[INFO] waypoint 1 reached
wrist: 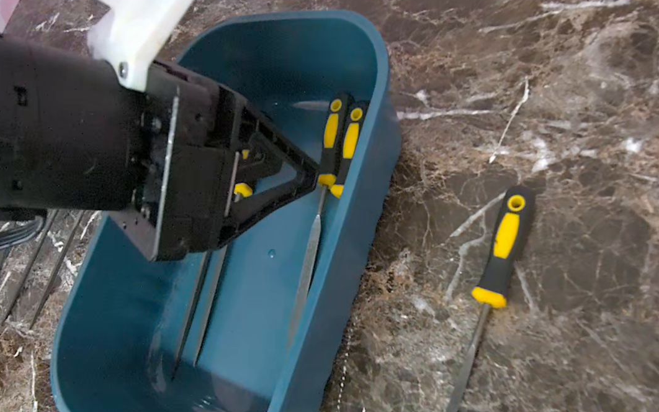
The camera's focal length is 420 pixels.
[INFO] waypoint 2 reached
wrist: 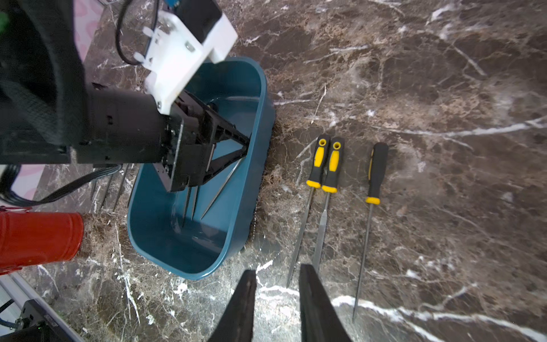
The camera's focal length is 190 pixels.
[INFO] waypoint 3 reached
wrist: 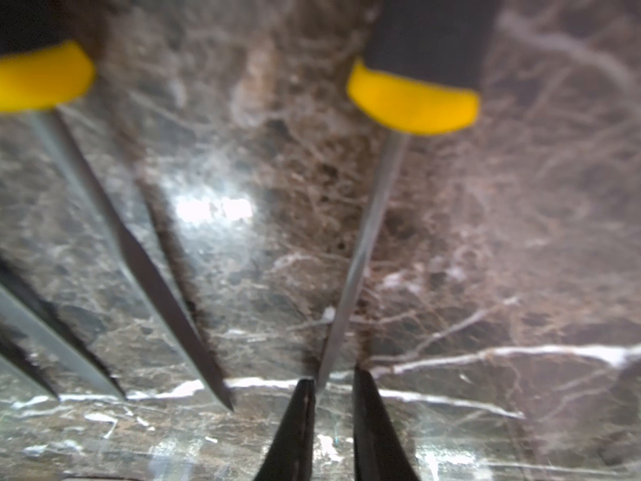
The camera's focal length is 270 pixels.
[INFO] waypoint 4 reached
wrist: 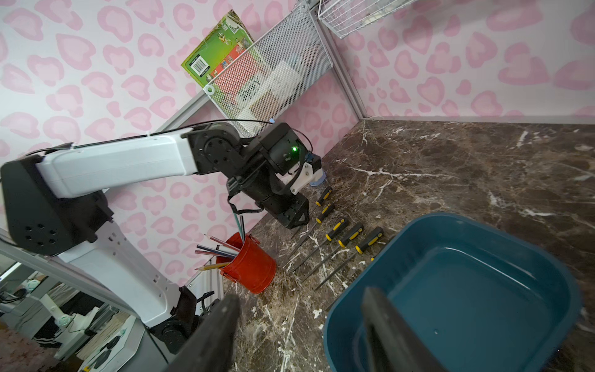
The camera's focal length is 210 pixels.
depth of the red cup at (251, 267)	476 millimeters
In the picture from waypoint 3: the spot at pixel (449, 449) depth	140 millimeters
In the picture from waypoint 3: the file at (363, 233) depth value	60 millimeters
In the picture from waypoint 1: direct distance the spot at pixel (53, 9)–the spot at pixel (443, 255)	601 millimeters
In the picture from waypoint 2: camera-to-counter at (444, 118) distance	203 millimeters
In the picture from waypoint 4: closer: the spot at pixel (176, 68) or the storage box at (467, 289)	the storage box at (467, 289)
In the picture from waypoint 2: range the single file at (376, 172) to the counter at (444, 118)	89 millimeters
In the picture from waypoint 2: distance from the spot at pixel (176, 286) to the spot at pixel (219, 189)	148 millimeters
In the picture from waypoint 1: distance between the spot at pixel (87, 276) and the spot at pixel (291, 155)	146 millimeters
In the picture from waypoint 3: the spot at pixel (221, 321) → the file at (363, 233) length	51 millimeters
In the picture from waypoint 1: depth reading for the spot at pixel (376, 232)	258 millimeters
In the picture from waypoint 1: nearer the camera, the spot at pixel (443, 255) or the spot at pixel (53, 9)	the spot at pixel (443, 255)
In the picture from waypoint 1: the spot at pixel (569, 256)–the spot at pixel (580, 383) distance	59 millimeters
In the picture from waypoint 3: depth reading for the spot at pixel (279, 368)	97 millimeters
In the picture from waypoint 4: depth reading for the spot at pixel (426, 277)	307 millimeters
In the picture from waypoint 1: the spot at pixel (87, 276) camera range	260 millimeters
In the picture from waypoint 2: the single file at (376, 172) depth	202 millimeters
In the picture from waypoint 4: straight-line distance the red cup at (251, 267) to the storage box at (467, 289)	387 millimeters
